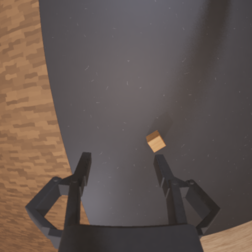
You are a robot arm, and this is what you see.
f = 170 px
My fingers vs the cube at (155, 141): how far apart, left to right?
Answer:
7.8 cm to the right.
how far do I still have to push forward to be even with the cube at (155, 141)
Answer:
18.2 cm.
